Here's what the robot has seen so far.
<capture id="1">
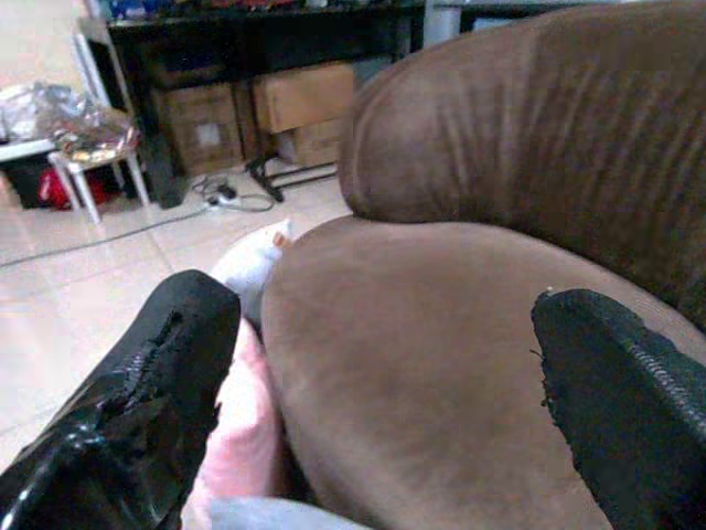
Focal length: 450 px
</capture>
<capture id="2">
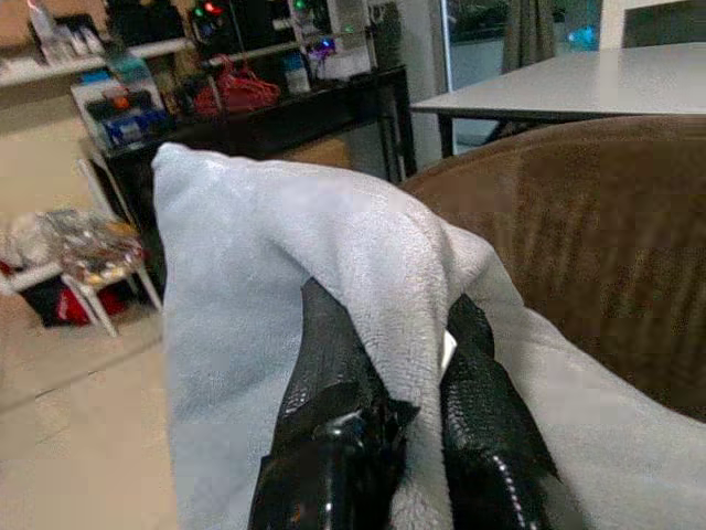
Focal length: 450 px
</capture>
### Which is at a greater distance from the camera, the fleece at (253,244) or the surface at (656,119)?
surface at (656,119)

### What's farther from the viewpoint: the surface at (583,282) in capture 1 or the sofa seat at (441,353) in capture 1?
surface at (583,282) in capture 1

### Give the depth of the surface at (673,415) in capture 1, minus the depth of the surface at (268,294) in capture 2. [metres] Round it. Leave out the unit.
-0.05

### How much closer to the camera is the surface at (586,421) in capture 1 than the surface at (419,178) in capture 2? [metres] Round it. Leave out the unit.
0.72

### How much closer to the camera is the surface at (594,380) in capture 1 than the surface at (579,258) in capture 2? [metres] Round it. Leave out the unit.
0.58

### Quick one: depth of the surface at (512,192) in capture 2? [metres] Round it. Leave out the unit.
0.73

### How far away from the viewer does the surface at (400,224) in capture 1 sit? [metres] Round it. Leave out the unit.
0.84

